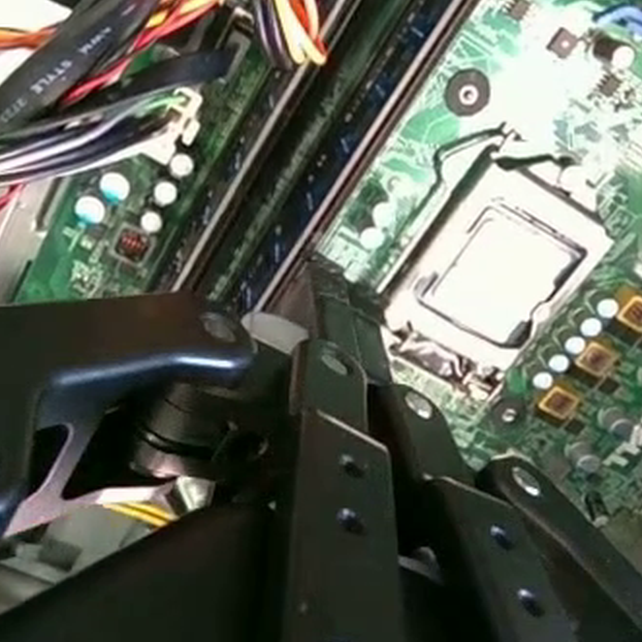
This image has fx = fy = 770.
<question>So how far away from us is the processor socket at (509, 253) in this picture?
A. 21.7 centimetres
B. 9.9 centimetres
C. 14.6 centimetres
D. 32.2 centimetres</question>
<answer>A. 21.7 centimetres</answer>
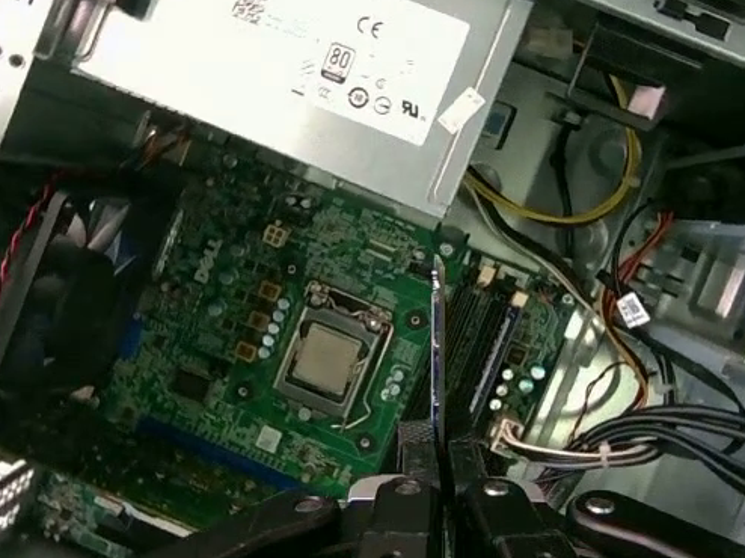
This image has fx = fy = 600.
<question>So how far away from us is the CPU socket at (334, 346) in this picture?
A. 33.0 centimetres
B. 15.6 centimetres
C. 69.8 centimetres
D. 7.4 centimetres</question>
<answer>A. 33.0 centimetres</answer>
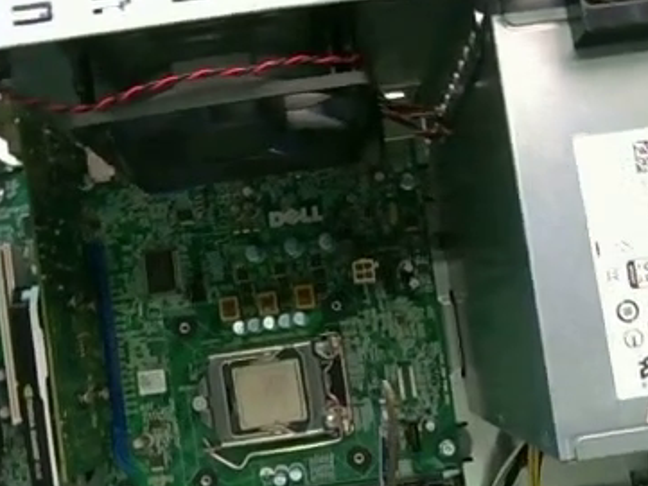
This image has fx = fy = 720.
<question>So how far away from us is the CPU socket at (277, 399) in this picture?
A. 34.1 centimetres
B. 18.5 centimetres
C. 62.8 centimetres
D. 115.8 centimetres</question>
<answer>A. 34.1 centimetres</answer>
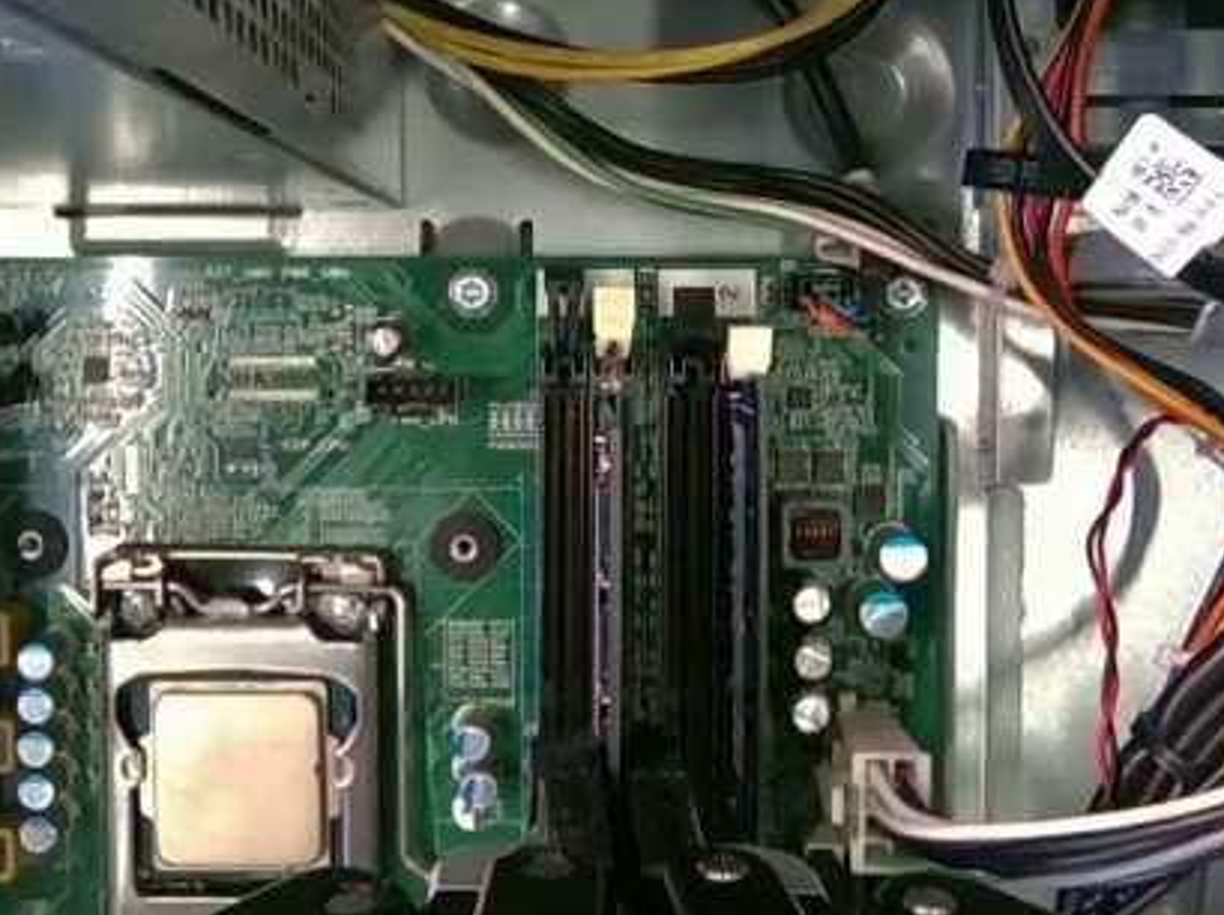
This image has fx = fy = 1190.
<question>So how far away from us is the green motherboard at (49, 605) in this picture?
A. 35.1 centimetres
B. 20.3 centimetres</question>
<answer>B. 20.3 centimetres</answer>
